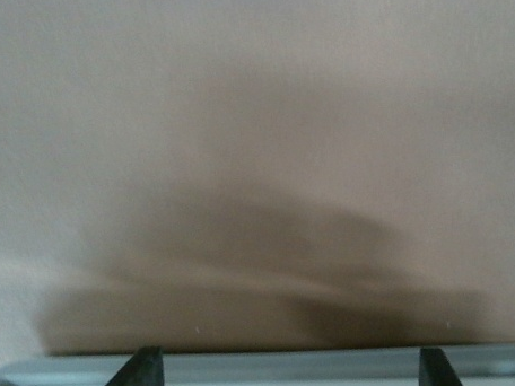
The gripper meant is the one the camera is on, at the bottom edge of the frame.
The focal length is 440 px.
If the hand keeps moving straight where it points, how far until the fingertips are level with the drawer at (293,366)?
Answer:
around 45 millimeters
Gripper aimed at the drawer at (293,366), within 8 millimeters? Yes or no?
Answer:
no
